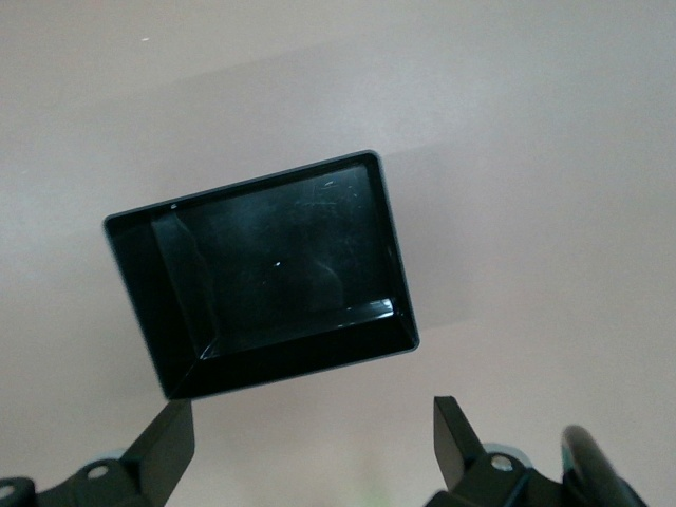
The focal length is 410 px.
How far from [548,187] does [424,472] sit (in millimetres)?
469

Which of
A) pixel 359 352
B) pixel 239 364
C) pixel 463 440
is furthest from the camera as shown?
pixel 239 364

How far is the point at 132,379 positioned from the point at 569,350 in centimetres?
65.1

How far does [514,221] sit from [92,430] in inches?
27.63

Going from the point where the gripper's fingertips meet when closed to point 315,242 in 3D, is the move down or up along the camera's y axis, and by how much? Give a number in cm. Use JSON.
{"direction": "up", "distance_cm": 7.7}

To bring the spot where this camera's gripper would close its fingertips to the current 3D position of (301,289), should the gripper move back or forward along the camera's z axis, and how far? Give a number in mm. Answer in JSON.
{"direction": "forward", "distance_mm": 414}

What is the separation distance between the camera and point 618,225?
557mm

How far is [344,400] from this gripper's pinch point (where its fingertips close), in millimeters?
478

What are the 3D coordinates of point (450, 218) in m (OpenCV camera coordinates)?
(0.149, -0.050, 0.556)

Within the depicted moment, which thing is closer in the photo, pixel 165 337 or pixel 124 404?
pixel 165 337

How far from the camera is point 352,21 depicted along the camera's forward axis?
0.504 m

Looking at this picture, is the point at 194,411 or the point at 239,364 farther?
the point at 194,411

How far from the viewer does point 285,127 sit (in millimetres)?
531

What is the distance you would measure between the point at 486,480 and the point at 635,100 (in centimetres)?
60.3

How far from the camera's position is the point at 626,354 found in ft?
1.961

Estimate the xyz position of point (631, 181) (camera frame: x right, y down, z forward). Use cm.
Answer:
(39.1, -10.0, 54.4)

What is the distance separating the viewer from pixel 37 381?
1.996ft

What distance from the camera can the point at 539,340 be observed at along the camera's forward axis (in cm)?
59.4

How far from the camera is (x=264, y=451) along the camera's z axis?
634mm

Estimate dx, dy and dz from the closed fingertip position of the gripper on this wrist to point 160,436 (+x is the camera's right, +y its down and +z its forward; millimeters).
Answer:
(-43, -5, -42)

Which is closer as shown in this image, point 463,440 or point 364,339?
point 463,440

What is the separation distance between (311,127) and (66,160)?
0.330 meters

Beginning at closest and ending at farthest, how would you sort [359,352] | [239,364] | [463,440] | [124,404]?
1. [463,440]
2. [359,352]
3. [239,364]
4. [124,404]

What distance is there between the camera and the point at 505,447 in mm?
631

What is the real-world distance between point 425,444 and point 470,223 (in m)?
0.347

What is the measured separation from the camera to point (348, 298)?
580 millimetres

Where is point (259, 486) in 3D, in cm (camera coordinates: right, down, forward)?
(-13.0, 36.9, 64.7)
